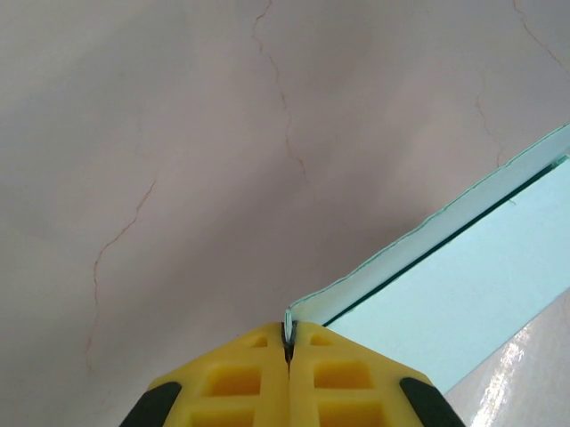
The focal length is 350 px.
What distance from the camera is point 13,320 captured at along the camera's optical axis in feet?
0.696

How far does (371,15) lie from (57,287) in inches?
13.71

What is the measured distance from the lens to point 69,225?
23.7 cm

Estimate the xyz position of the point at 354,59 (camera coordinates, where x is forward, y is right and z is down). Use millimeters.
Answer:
(310, 62, -137)

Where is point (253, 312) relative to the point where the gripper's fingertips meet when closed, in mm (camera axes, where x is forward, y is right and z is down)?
(127, -22, 28)

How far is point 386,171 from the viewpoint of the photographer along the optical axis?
0.266 meters

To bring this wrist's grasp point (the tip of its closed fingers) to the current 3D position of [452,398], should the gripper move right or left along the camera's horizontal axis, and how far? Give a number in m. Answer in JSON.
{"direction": "right", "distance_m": 0.098}

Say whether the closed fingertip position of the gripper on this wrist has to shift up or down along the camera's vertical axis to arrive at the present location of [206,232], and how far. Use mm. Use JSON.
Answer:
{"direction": "up", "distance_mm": 21}

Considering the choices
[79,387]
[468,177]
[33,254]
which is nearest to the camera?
[79,387]

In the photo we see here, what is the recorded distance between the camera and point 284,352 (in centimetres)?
7.5

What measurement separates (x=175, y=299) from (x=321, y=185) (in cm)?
12.7

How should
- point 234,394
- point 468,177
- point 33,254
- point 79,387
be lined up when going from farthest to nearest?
point 468,177 → point 33,254 → point 79,387 → point 234,394

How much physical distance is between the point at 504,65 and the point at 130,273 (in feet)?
1.177

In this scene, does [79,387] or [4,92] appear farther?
[4,92]

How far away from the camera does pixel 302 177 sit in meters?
0.260

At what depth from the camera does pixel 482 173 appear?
269 millimetres

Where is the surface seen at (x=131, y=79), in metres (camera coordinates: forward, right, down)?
(0.289, -0.128, -0.111)

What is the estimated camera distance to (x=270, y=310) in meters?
0.221

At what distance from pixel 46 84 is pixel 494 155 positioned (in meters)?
0.366

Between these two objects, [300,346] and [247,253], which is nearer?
[300,346]

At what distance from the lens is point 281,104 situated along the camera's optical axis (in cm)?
28.6

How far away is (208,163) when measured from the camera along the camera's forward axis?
0.261 meters

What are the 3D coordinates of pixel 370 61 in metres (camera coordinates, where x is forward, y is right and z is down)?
(0.309, 0.075, -0.134)

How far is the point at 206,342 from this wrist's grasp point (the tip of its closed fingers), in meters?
0.136

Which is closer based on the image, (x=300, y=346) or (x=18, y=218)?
(x=300, y=346)

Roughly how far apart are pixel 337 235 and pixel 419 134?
0.113 metres

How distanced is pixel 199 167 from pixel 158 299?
3.85 inches
